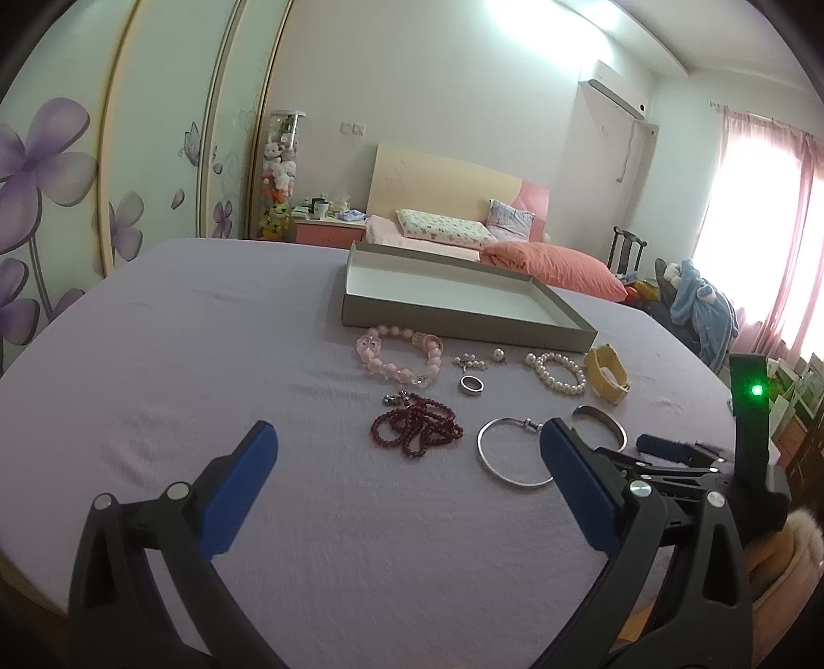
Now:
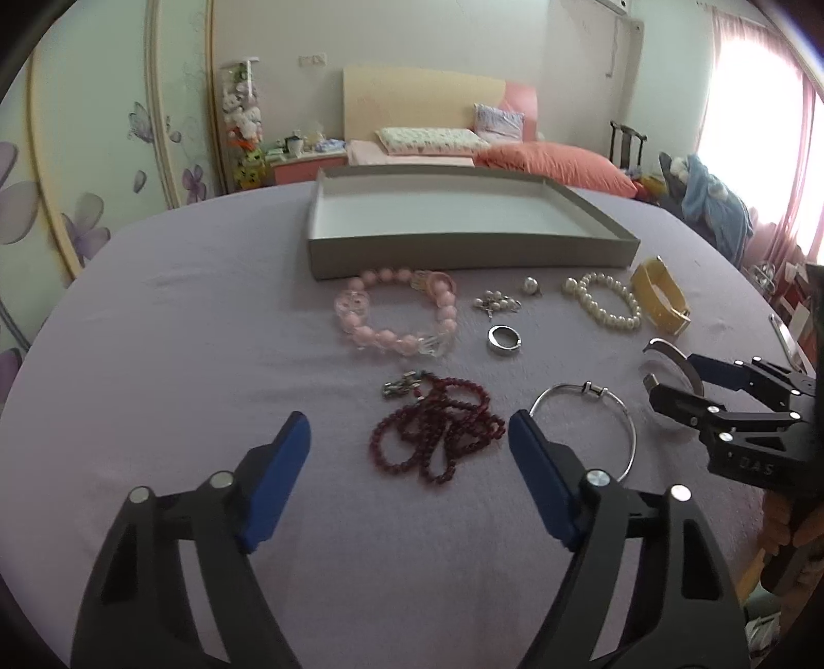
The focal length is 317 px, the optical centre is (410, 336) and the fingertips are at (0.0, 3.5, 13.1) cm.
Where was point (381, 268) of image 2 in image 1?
[392, 325]
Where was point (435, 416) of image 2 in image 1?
[417, 418]
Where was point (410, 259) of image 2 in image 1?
[414, 323]
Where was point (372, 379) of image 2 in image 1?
[376, 392]
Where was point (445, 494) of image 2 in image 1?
[415, 464]
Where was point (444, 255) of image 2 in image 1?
[440, 324]
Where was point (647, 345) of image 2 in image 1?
[578, 408]
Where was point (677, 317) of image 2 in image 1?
[616, 388]
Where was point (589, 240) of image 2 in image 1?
[555, 327]
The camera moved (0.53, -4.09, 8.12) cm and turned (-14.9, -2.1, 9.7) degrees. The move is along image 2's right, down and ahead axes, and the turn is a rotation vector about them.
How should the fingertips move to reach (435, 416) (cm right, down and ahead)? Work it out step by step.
Same point in image 1: (417, 418)
Lens distortion: small
With the camera's turn undone = (417, 418) rotated by (14.9, 2.1, -9.7) degrees = (435, 331)
Shift in y = 331 − 416 = -85 px
Pixels from centre = 331 − 336 = -5 px
Depth = (focal length × move down − pixels from centre × move ahead) / shift = (317 × (-4.09) − (-5) × 8.12) / (-85) = (-1296.53 − (-40.6)) / (-85) = -1255.93 / (-85) = 14.8 cm
Right of the camera = (x − centre x) × depth / focal length = (435 − 410) × 14.8 / 317 = 1.2 cm
Down from the camera = (y − centre y) × depth / focal length = (416 − 336) × 14.8 / 317 = 3.7 cm
From the fingertips = (right, down, depth) − fingertips = (1.2, 3.7, 14.8) − (0.0, 3.5, 13.1) = (1.2, 0.2, 1.7) cm
Would closing now pinch that exact spot? no
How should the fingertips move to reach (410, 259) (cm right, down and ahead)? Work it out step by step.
Same point in image 1: (414, 323)
Lens distortion: too large to triangulate
Depth ≈ 23.1 cm
Right of the camera = (x − centre x) × depth / focal length = (410 − 410) × 23.1 / 317 = 0.0 cm
Down from the camera = (y − centre y) × depth / focal length = (259 − 336) × 23.1 / 317 = -5.6 cm
From the fingertips = (right, down, depth) − fingertips = (0.0, -5.6, 23.1) − (0.0, 3.5, 13.1) = (0.0, -9.1, 10.0) cm
Would closing now pinch that exact spot? no
